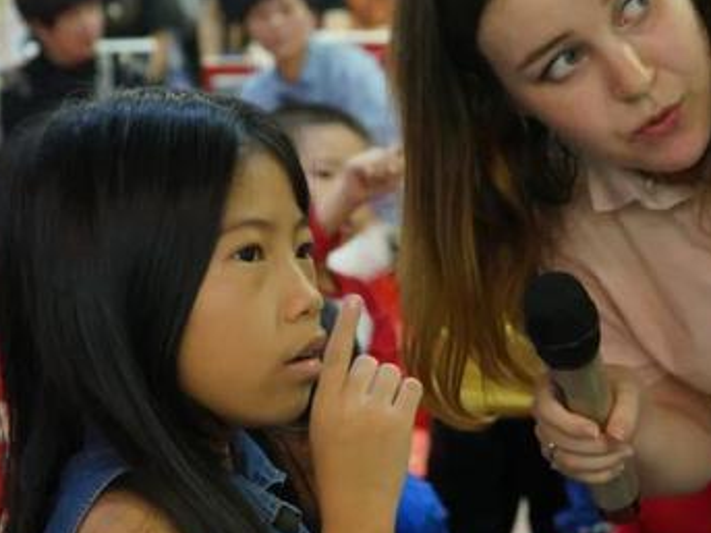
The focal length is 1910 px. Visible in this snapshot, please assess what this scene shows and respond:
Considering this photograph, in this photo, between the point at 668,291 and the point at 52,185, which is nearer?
the point at 52,185

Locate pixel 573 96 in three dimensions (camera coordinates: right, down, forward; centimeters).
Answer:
(17, -14, 152)

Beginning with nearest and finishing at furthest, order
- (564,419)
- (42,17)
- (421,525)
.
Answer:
(564,419), (421,525), (42,17)

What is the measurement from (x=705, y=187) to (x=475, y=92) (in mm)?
218

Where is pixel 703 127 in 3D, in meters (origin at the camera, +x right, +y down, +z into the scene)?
(0.28, -0.11, 1.54)

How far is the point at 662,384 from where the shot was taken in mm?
1715

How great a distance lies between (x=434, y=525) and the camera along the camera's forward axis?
2.15 m

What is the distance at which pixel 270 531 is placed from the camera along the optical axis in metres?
1.34

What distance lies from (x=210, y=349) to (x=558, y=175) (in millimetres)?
534

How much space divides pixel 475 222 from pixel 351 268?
1.28m

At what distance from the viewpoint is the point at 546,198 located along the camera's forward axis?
173 centimetres

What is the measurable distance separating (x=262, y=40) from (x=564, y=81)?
309 centimetres

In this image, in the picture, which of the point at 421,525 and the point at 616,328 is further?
the point at 421,525

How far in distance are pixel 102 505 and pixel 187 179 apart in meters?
0.23

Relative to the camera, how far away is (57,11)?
5.11 meters

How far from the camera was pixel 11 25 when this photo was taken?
417 inches

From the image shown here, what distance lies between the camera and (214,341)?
1289 mm

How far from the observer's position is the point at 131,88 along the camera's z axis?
4.73ft

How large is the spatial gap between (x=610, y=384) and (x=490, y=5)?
0.33 m

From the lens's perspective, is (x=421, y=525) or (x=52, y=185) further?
(x=421, y=525)

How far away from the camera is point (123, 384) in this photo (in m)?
1.28

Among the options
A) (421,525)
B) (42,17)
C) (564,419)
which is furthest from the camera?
(42,17)

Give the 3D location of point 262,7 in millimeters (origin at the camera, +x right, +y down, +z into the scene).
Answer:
(-220, -613, 4534)
